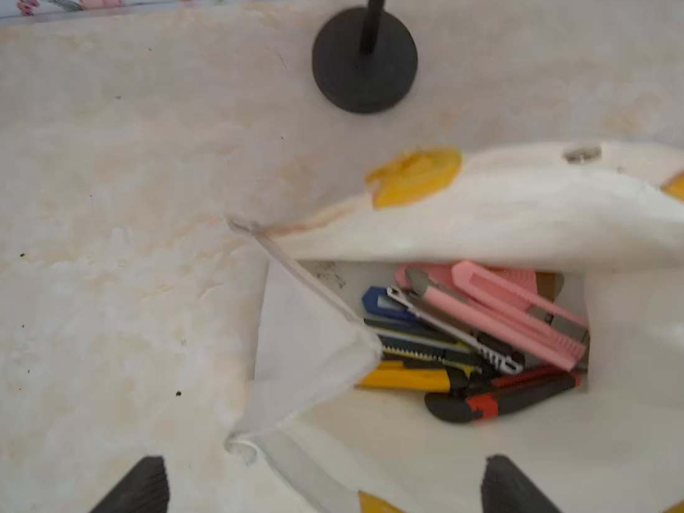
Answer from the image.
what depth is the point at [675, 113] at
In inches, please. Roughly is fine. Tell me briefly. Close to 18 inches.
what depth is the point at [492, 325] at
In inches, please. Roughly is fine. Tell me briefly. Close to 14 inches.
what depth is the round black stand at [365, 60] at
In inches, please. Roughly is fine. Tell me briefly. Close to 17 inches.
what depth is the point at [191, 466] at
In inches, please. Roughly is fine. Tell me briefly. Close to 14 inches.
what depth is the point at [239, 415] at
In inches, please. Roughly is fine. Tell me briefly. Close to 15 inches.
